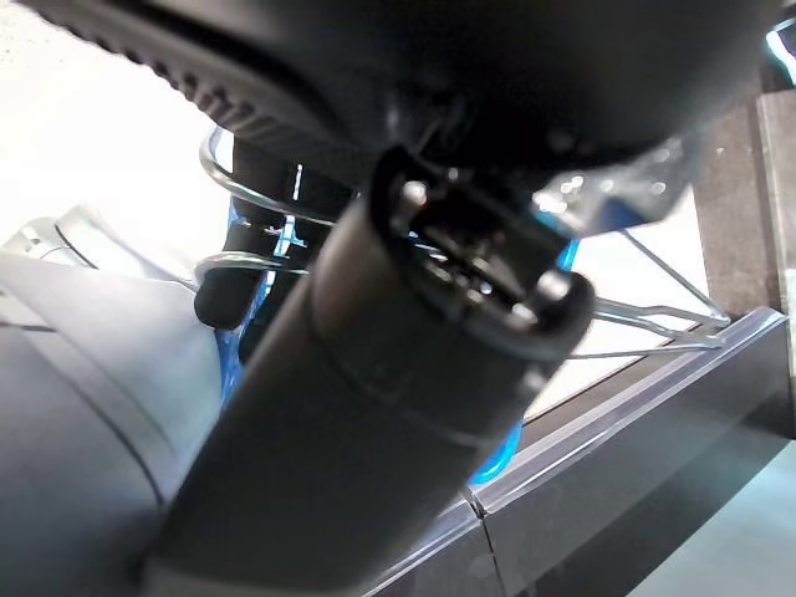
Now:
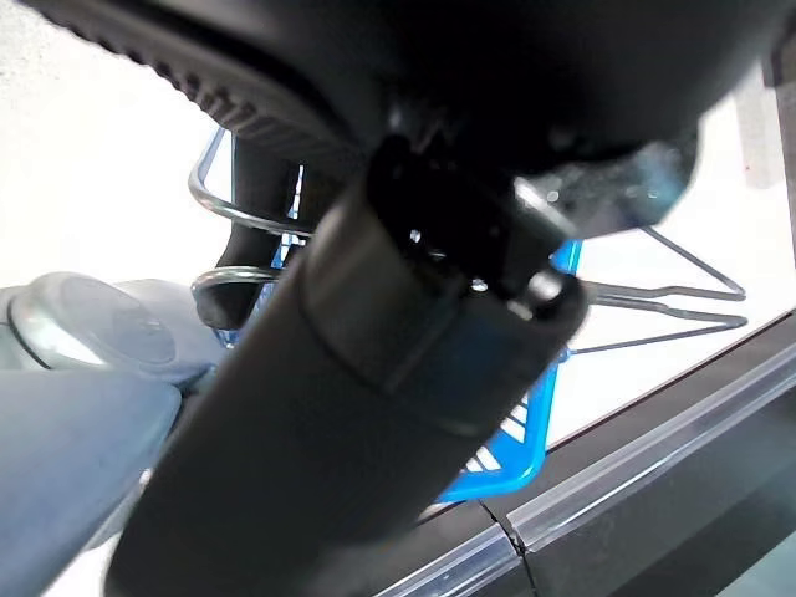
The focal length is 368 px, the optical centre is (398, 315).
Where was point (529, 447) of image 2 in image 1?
hidden
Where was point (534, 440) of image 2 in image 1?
hidden
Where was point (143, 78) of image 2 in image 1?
hidden
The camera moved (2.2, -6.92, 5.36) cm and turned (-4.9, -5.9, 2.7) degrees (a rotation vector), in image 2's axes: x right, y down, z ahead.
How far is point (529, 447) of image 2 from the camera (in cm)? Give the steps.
Same point in image 1: hidden, so can't triangulate
Depth ≈ 32.8 cm
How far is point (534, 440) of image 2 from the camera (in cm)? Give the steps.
Same point in image 1: hidden, so can't triangulate
Depth ≈ 32.6 cm
